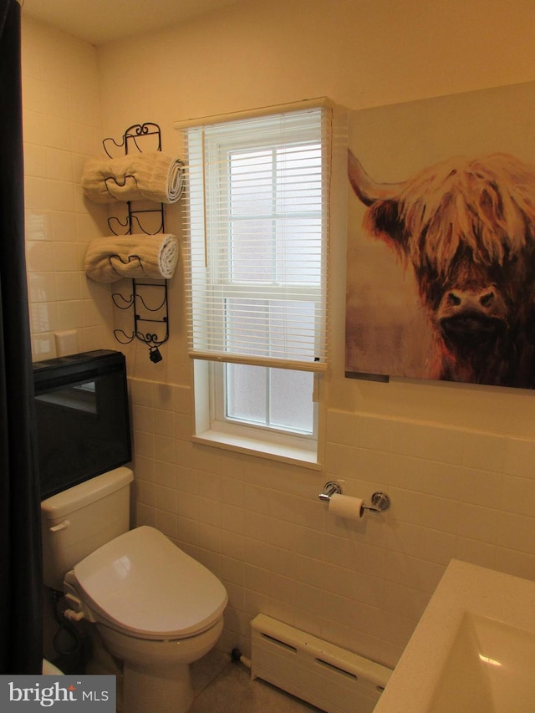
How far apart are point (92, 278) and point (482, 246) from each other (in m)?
1.50

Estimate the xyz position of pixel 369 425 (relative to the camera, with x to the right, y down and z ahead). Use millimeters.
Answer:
(338, 229, 1651)

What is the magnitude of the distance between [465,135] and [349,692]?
1843 millimetres

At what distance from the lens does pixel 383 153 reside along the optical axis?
1.47 metres

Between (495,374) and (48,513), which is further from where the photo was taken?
(48,513)

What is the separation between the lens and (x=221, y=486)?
201 centimetres

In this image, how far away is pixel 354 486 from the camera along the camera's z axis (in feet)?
5.60

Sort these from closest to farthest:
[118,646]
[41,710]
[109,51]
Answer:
1. [41,710]
2. [118,646]
3. [109,51]

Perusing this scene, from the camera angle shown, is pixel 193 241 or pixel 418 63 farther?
pixel 193 241

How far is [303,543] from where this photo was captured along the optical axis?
185 cm

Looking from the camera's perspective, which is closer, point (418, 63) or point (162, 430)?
point (418, 63)

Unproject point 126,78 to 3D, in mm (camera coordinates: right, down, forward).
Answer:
(-554, -1094, 1964)

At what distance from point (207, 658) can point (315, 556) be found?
0.71 m

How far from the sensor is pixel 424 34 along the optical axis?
140 centimetres

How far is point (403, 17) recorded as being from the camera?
4.65 ft

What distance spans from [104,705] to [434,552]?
110 centimetres

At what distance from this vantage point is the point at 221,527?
80.1 inches

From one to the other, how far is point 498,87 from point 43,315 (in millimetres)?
1683

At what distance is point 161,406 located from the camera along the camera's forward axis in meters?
2.12

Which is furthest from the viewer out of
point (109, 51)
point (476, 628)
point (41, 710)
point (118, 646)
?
point (109, 51)

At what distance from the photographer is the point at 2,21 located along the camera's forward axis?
1.35m

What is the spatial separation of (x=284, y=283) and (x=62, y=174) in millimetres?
983

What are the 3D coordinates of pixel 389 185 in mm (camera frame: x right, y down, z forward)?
(363, -505, 1479)
